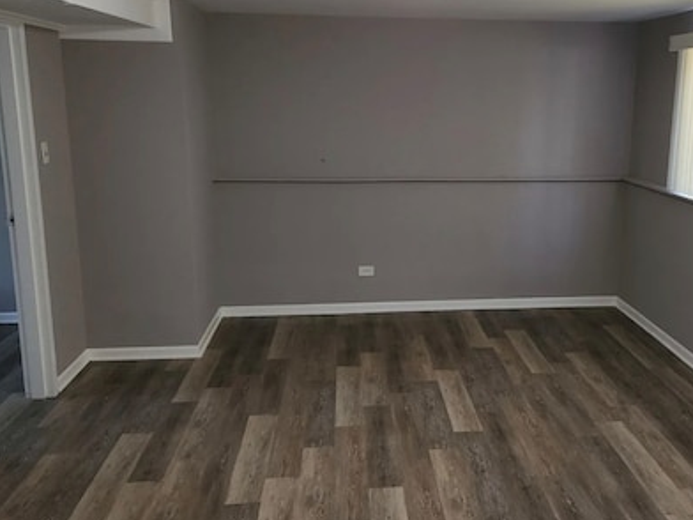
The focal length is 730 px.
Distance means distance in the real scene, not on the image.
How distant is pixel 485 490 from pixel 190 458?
1467 millimetres

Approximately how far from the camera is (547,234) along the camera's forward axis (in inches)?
234

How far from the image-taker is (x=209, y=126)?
18.3 feet

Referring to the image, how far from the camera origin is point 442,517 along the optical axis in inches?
123

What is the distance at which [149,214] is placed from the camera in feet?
16.2

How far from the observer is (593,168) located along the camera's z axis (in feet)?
19.1

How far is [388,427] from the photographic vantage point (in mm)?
3981

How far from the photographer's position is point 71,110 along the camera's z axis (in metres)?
4.76

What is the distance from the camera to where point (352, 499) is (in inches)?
130

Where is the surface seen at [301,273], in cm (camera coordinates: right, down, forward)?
(-35, 11, 596)

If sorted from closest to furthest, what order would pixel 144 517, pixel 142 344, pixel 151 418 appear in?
pixel 144 517 → pixel 151 418 → pixel 142 344

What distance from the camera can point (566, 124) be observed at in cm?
575

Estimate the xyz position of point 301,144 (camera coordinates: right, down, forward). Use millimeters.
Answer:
(-338, -895, 5755)

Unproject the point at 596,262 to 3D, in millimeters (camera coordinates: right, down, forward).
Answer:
(2105, 23, 5984)

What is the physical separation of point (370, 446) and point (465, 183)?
2724mm

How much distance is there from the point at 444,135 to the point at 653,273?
1.93 meters

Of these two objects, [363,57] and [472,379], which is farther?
[363,57]

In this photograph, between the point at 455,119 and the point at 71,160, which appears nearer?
the point at 71,160

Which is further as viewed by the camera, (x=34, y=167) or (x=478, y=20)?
(x=478, y=20)

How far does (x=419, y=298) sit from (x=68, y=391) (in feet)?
8.89

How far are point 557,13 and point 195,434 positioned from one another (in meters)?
3.60

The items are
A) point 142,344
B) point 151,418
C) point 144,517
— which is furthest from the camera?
point 142,344

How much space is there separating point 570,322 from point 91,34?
12.8ft
